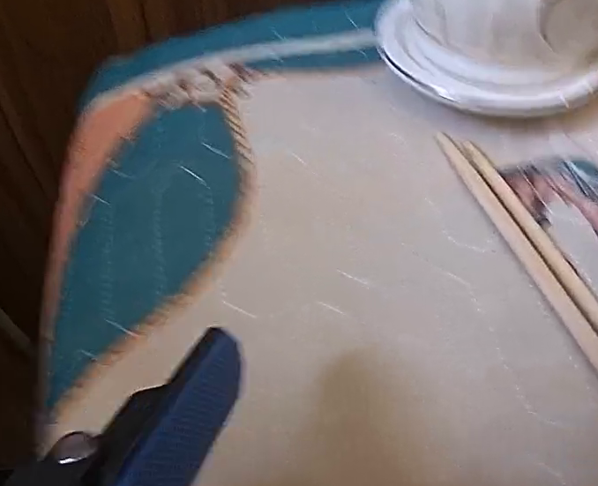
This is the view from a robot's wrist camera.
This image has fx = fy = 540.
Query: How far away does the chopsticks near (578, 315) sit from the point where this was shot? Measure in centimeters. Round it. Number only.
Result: 15
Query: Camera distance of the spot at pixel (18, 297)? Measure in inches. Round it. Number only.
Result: 22
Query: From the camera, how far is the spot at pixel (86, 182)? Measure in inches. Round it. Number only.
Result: 8
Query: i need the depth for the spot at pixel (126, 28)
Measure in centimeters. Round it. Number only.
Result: 39
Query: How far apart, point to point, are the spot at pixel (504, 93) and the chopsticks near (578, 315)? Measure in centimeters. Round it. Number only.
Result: 9
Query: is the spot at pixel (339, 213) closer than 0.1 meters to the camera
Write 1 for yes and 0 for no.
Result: 0
